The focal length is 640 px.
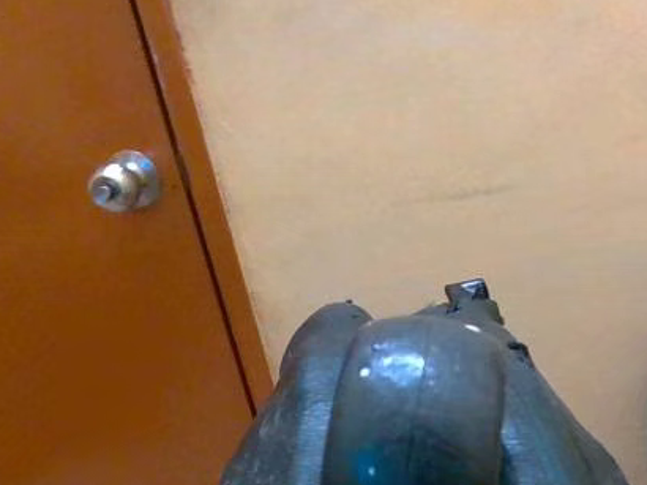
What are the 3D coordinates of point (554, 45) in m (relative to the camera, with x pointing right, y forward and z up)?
(0.210, 0.581, 0.178)

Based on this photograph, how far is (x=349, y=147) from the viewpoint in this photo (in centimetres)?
65.3

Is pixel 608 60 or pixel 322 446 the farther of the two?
pixel 608 60

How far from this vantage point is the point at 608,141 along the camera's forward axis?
0.599 metres

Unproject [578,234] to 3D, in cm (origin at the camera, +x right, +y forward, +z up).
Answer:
(25.6, 63.2, 0.8)

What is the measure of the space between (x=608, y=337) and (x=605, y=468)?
0.653 meters

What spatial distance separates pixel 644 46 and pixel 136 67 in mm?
483

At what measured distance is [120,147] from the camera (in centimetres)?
70.1

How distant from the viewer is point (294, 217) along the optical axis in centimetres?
69.3

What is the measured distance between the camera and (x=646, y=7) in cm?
55.9

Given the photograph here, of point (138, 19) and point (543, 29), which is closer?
point (543, 29)

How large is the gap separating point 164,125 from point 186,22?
0.343 ft

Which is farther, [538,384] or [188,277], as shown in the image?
[188,277]

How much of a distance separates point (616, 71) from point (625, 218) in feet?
0.460

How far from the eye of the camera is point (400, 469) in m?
0.055

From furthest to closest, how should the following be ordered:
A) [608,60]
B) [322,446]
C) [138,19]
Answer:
[138,19] → [608,60] → [322,446]

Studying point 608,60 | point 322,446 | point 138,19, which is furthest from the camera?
point 138,19

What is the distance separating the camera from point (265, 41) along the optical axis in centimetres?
63.3

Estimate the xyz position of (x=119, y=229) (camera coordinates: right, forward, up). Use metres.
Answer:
(-0.229, 0.738, 0.013)

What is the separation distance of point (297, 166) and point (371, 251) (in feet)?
0.388

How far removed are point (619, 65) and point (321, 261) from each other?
34.9 centimetres

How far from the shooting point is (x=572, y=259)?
2.102 feet

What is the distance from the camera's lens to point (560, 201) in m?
0.625
